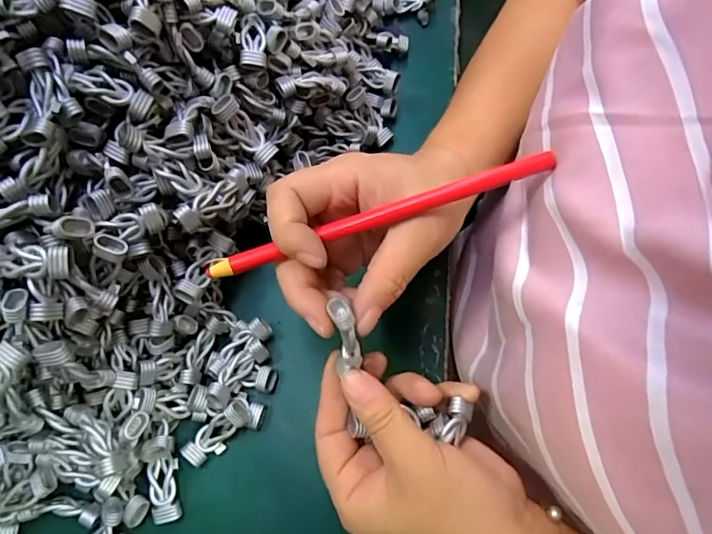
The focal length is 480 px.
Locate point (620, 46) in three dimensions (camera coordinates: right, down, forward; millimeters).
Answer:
(108, -91, 198)

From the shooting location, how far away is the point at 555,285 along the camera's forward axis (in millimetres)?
217

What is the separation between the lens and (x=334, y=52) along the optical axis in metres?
0.314

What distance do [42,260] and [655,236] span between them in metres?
0.259

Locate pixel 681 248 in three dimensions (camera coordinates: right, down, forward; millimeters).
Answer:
(120, -7, 179)

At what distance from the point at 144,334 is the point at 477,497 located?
0.199 metres

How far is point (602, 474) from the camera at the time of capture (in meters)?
0.177

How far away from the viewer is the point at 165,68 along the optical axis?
266 millimetres

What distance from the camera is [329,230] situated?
0.741ft

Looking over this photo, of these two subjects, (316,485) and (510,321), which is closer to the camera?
(510,321)

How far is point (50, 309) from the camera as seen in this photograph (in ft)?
0.729

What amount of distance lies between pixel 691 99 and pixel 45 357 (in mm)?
292

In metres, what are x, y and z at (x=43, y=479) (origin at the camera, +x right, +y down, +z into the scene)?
(-0.172, 0.117, 0.263)

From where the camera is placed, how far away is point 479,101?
286 millimetres

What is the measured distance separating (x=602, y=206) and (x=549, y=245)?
0.030 meters

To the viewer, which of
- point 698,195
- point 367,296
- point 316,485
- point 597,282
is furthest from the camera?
point 316,485

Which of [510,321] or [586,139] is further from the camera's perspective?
[510,321]

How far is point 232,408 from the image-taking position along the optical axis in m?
0.283

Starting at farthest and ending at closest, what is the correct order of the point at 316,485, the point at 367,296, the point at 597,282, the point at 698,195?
the point at 316,485 → the point at 367,296 → the point at 597,282 → the point at 698,195

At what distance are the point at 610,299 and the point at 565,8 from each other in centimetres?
19.1

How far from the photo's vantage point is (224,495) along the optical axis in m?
0.280

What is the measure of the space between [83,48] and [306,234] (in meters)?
0.147
